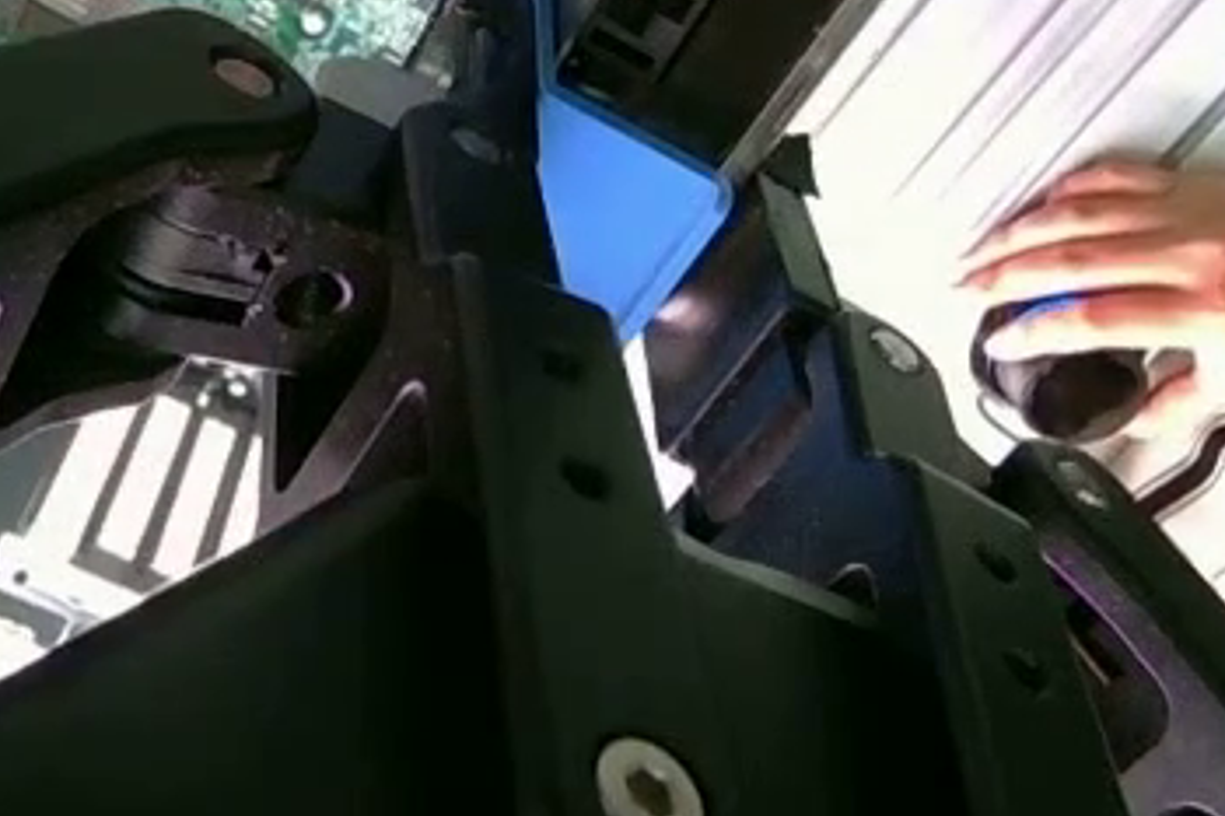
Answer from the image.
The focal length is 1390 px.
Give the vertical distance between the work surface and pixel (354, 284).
It's 36.1 cm up.
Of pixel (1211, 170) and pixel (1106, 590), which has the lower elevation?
It's pixel (1211, 170).
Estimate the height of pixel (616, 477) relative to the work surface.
Its height is 38.9 cm.
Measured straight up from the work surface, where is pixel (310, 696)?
It's 40.6 cm up.
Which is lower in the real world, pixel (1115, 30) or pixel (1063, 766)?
It's pixel (1115, 30).
